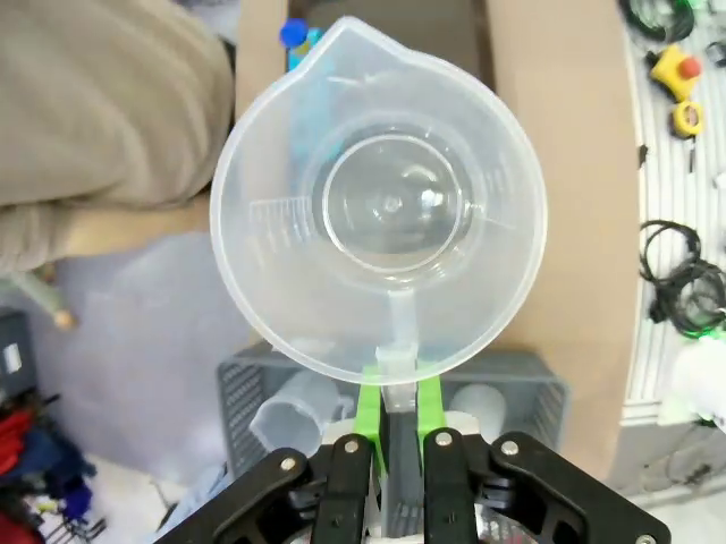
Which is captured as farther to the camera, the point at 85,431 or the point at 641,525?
the point at 85,431

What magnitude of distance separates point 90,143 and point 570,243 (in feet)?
2.130

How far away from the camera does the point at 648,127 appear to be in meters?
0.586

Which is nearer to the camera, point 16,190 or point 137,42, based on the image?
point 16,190

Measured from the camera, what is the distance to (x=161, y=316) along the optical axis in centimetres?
170.5

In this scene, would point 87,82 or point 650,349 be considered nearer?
point 87,82

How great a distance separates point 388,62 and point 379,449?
108mm

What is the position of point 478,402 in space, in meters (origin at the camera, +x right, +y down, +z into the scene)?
(0.153, 0.171, 0.535)

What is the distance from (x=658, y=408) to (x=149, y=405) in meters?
2.092

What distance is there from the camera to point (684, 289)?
60.1 centimetres

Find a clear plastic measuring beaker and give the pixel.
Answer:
(380, 204)

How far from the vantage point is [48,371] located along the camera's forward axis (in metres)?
1.966

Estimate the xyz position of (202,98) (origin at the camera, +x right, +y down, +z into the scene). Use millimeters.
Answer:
(-265, -293, 587)

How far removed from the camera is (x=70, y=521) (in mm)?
2028

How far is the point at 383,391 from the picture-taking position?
126mm

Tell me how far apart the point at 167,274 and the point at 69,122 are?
1.405 metres

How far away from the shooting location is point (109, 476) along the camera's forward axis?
6.700 ft

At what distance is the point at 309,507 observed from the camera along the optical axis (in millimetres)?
95
